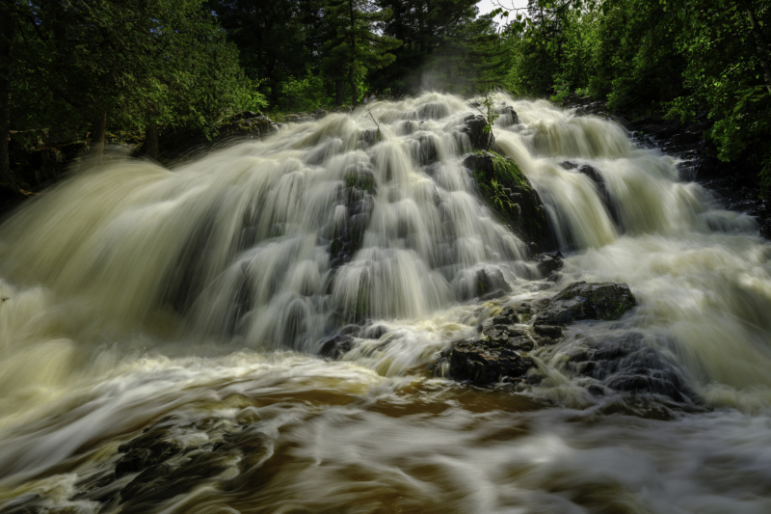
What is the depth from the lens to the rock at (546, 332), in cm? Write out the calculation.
Opposite edges: (533, 330), (562, 333)
True span across the view ≈ 38.6 cm
Span in the image = sqrt((562 - 533)^2 + (333 - 330)^2) = 29 px
Focal length ≈ 350 px
Distance = focal length * true span / span in the image = 350 * 38.6 / 29 = 465.9 cm
